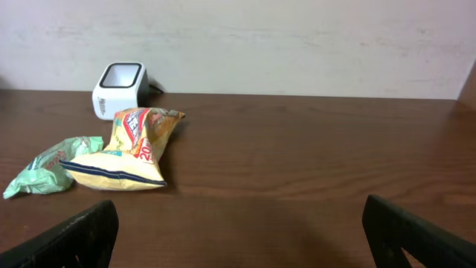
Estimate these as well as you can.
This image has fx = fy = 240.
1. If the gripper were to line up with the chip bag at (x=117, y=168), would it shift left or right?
Left.
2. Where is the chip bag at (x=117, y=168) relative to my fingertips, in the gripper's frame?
Left 14.3 cm, then down 8.8 cm, then forward 17.2 cm.
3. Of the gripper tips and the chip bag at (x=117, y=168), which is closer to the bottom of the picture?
The gripper tips.
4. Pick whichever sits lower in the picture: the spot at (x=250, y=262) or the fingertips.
The spot at (x=250, y=262).
